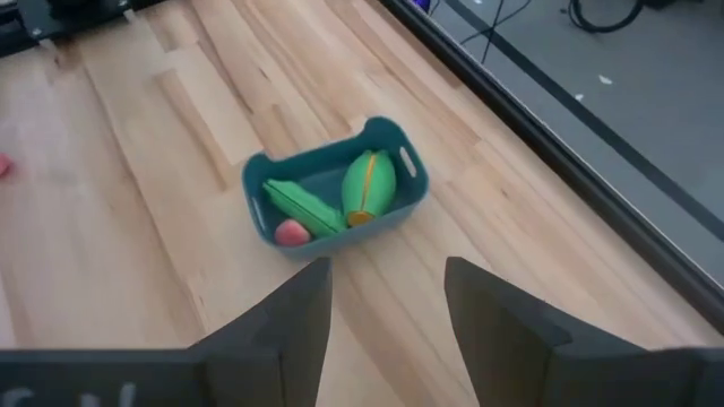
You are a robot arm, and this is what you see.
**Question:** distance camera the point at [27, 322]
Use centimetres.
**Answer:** The camera sees the point at [27, 322] at a depth of 32.5cm.

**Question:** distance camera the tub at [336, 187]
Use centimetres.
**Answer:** The camera sees the tub at [336, 187] at a depth of 38.5cm.

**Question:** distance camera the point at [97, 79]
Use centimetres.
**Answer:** The camera sees the point at [97, 79] at a depth of 45.4cm.

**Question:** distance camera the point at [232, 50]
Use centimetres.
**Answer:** The camera sees the point at [232, 50] at a depth of 48.0cm.

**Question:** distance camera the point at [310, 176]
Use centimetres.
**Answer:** The camera sees the point at [310, 176] at a depth of 38.6cm.

